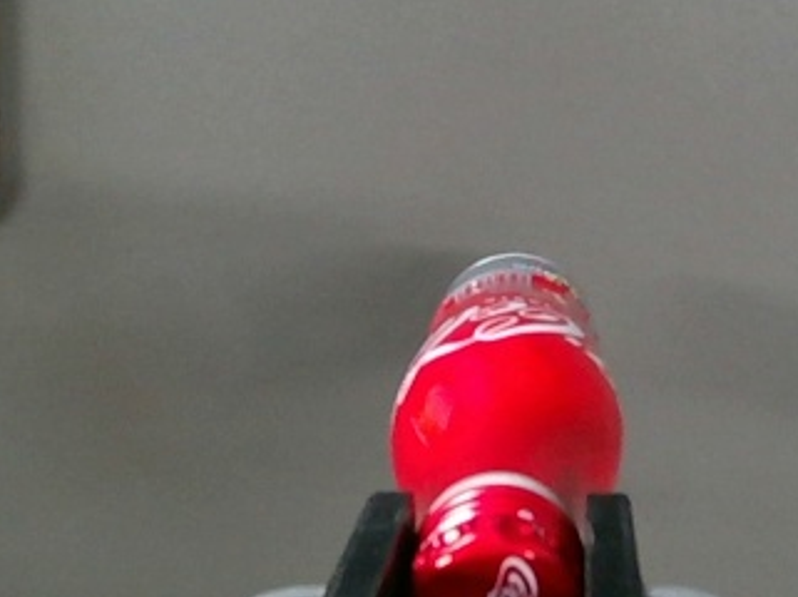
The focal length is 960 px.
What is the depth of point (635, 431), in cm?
44.1
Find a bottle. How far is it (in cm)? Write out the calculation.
Location: (503, 421)
Opposite edges: (396, 477), (615, 477)
Span in pixels = 615 - 396 = 219 px
Actual span ≈ 3.9 cm
Depth = focal length * actual span / span in pixels = 960 * 3.9 / 219 = 17.1 cm
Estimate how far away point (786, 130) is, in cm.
41.5
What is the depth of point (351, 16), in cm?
40.6
